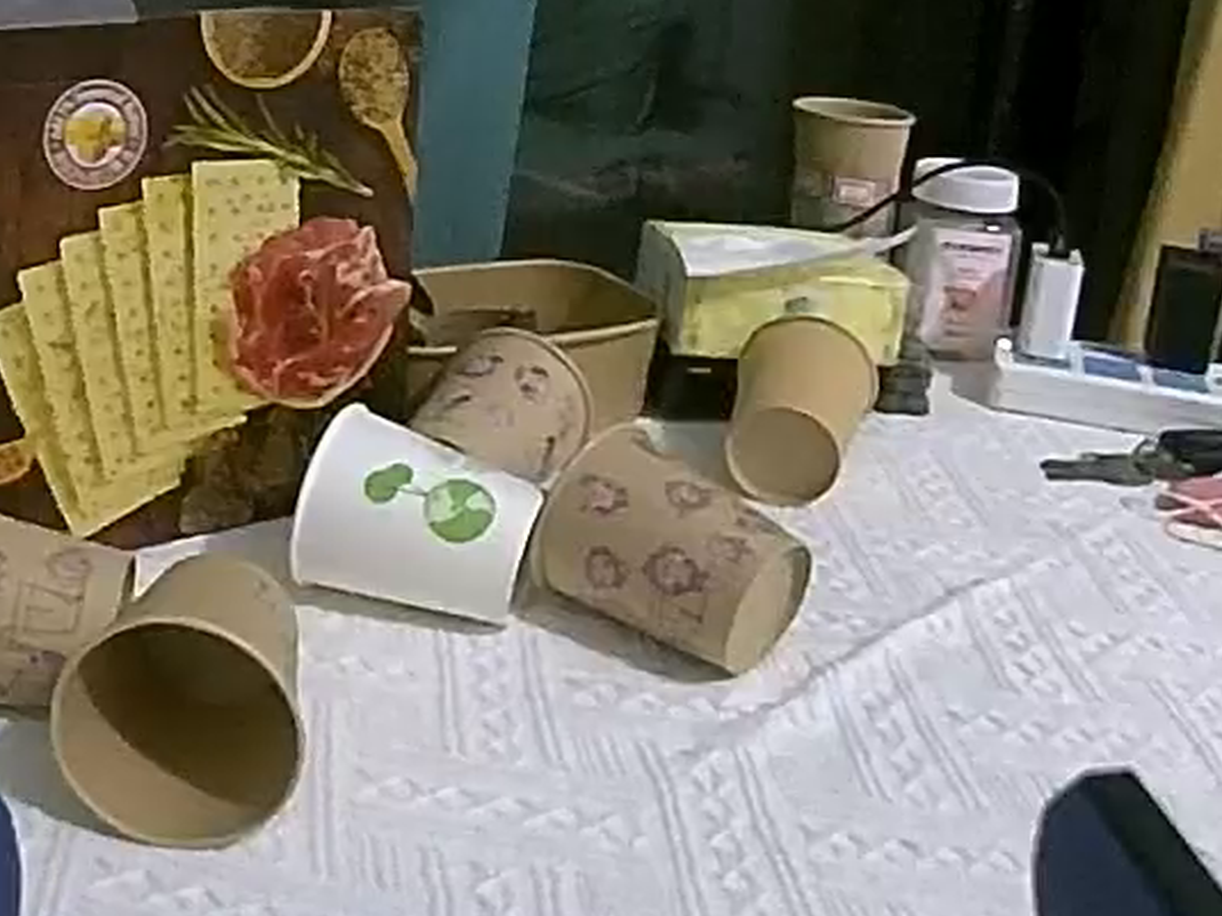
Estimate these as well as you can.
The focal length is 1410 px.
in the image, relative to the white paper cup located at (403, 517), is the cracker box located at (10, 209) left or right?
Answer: Left
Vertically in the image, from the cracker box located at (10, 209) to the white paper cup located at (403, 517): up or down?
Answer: Down
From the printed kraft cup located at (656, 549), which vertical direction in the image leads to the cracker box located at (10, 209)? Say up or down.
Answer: Up
